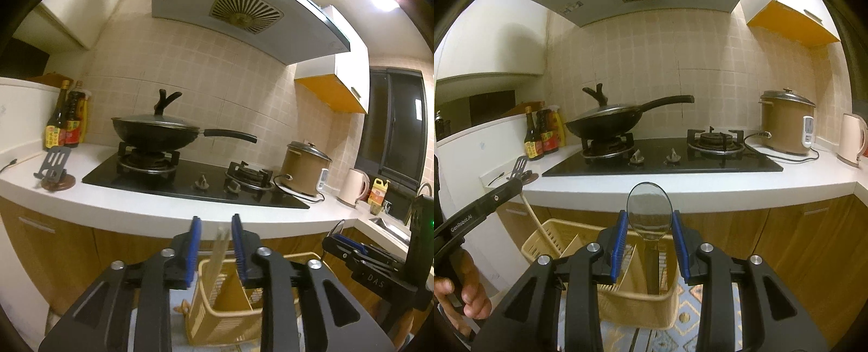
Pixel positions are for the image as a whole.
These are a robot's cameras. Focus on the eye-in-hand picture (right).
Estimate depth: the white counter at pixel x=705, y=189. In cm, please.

31.2

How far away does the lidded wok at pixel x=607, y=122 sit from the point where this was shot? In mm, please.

496

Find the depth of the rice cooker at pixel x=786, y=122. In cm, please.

44.4

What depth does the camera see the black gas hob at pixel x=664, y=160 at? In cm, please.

47.0

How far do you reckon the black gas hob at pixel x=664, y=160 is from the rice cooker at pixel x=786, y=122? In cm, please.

49.7

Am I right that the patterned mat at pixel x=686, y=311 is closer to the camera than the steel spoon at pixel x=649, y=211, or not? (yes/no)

no

